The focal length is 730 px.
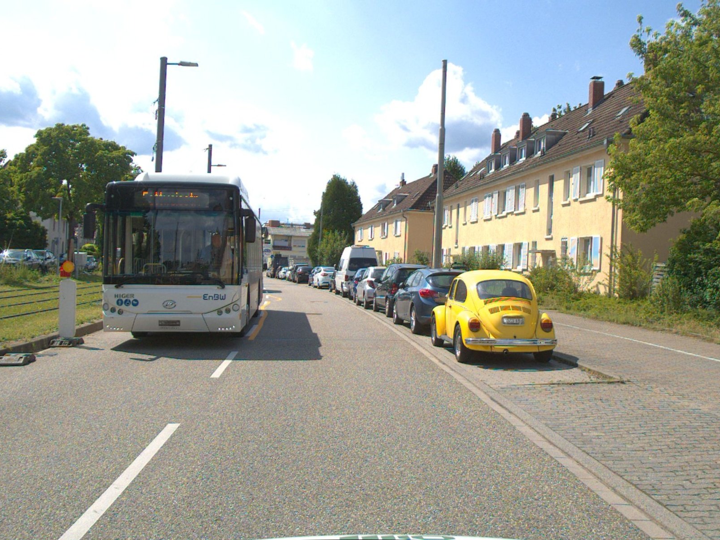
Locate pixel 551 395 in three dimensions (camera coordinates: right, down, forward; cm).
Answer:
(236, 147, 900)

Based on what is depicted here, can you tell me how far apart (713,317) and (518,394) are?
37.0 feet

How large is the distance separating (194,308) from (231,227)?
165 centimetres

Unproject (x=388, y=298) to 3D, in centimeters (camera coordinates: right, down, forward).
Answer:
(87, 84, 2266)

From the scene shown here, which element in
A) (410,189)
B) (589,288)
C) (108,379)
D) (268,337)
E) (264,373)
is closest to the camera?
(108,379)

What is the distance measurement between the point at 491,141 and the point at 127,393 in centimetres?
4698

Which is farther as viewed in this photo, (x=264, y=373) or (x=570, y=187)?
(x=570, y=187)

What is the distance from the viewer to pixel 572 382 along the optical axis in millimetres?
9671

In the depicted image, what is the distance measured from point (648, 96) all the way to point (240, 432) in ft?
57.3

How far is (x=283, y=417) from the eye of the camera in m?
7.49

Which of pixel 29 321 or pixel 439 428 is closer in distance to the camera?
pixel 439 428

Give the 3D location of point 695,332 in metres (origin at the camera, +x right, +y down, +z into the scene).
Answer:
(7.88, 1.40, 17.10)

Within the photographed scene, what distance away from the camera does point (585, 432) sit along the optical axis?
695 centimetres

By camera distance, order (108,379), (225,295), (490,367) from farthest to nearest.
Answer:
(225,295)
(490,367)
(108,379)

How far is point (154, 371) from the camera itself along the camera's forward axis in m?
10.7

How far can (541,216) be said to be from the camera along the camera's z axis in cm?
3522

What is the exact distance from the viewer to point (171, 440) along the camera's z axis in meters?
6.54

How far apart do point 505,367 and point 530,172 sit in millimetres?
26271

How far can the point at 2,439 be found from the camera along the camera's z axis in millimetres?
6457

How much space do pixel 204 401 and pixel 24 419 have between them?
191cm

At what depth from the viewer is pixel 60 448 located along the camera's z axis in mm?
6181

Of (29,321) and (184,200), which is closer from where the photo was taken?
(184,200)

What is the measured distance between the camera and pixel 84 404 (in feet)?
26.8
